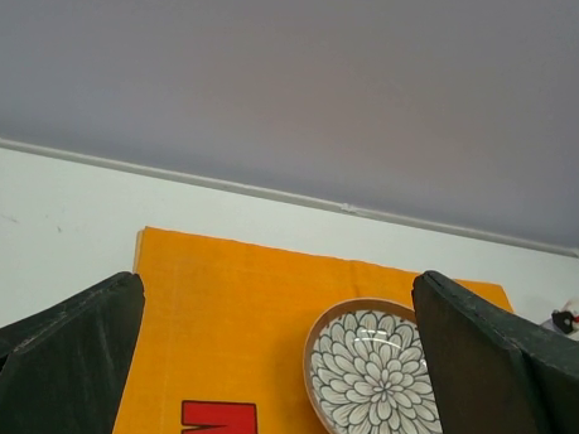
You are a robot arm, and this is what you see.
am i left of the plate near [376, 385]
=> yes
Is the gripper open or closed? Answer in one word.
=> Open
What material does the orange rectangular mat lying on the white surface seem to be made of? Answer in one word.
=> Fabric
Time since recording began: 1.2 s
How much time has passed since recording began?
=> 1.2 seconds
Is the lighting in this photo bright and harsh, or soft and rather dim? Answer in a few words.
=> Soft and rather dim
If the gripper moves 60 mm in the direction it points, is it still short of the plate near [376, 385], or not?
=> yes
